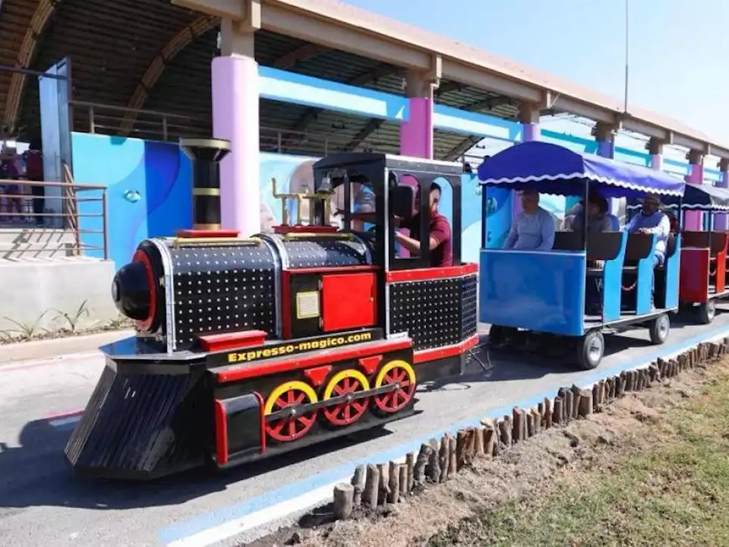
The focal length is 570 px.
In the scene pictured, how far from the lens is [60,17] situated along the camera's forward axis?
1375 centimetres

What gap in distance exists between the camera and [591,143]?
18.9 meters

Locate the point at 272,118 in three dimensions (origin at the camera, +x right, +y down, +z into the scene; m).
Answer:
(-3.26, -5.53, 20.67)

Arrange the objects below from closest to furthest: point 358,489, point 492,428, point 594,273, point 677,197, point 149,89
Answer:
point 358,489
point 492,428
point 594,273
point 677,197
point 149,89

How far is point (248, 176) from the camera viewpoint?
32.4ft

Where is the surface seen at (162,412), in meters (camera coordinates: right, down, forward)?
(-1.27, 0.88, 3.65)

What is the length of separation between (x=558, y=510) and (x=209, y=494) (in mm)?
2203

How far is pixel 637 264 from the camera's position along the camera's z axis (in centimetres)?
774

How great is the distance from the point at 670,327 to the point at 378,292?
6753 millimetres

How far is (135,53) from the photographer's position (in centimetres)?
1633

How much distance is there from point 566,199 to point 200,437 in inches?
640

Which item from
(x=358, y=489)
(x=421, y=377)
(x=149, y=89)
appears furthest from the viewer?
(x=149, y=89)

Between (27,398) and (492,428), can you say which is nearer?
(492,428)

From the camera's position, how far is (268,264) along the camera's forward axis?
4.27 meters

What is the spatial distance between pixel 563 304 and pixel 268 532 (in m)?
4.41

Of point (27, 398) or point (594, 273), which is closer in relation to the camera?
point (27, 398)

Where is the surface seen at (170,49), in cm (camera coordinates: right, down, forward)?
(-537, -621, 1612)

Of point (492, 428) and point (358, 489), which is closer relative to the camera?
point (358, 489)

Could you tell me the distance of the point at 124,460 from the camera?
361cm

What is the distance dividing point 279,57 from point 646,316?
520 inches

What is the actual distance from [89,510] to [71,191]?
797cm

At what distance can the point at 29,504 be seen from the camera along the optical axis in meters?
3.69

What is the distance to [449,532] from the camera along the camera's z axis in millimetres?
3077
